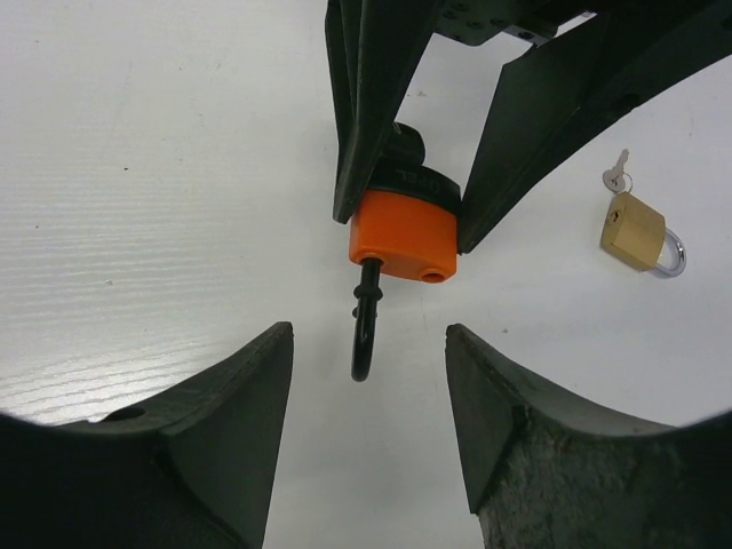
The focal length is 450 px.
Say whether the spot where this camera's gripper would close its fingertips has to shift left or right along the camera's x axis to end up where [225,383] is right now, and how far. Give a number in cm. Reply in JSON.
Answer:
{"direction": "left", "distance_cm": 2.9}

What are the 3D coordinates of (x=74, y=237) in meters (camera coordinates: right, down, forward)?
(-0.152, -0.022, 0.228)

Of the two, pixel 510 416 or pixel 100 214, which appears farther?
pixel 100 214

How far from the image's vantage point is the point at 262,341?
0.407 ft

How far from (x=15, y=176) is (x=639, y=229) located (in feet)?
1.280

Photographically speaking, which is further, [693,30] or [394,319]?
[394,319]

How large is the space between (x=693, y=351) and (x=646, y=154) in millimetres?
162

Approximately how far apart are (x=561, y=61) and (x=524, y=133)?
0.023m

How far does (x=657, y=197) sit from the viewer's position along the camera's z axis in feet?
1.178

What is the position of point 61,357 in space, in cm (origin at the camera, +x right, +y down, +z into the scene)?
(-15.0, 3.8, 21.5)

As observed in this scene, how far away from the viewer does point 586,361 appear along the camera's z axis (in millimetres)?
304

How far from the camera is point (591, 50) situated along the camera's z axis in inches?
4.88

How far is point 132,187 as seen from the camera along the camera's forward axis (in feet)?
0.793

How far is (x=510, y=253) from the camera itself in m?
0.305

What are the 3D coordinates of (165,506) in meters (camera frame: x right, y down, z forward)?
(-0.029, 0.032, 0.062)

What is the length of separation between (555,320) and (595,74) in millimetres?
209

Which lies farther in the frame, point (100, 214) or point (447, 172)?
point (447, 172)

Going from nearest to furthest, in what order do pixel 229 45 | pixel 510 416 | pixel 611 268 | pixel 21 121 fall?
pixel 510 416, pixel 21 121, pixel 229 45, pixel 611 268

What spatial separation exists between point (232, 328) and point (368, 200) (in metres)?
0.118

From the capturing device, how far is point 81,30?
0.252m

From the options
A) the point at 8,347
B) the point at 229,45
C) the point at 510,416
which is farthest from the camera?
the point at 229,45

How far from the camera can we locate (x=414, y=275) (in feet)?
0.593

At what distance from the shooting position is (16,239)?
0.220 m

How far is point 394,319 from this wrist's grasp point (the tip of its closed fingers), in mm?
121

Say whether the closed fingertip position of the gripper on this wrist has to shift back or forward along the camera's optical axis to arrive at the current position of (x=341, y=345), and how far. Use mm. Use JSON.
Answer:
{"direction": "forward", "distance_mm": 107}

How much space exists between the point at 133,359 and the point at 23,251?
76 millimetres

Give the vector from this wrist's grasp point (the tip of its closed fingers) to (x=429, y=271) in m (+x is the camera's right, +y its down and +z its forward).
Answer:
(0.024, -0.022, 0.024)
